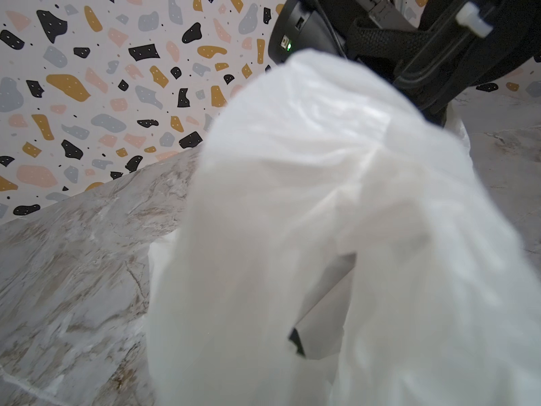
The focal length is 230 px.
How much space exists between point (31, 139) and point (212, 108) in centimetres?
37.6

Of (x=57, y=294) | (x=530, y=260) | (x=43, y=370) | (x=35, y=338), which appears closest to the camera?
(x=530, y=260)

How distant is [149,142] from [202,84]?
0.19 m

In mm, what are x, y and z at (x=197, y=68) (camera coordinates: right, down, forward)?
(-169, -297, 564)

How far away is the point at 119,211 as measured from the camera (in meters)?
0.47

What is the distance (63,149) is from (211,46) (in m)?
0.39

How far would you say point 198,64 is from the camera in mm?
561

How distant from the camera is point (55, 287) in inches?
14.52

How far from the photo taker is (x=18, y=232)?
508mm

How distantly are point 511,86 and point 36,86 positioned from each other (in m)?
0.97

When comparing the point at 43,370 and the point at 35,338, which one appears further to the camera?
the point at 35,338

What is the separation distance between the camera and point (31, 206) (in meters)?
0.57

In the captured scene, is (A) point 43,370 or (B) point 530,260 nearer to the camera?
(B) point 530,260

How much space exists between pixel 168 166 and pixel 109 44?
0.784 ft

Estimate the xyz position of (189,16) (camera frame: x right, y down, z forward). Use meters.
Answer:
(-0.169, -0.370, 0.513)

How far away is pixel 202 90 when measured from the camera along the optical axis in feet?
1.94

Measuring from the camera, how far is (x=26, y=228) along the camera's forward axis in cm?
51.0

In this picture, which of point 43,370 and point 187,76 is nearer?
point 43,370

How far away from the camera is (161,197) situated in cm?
47.8

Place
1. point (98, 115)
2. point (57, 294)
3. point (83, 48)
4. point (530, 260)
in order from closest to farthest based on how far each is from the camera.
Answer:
point (530, 260) < point (57, 294) < point (83, 48) < point (98, 115)

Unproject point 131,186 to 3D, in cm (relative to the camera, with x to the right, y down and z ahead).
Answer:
(-30.9, -3.4, 53.5)

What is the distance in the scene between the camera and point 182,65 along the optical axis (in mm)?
550

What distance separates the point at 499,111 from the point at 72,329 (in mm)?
777
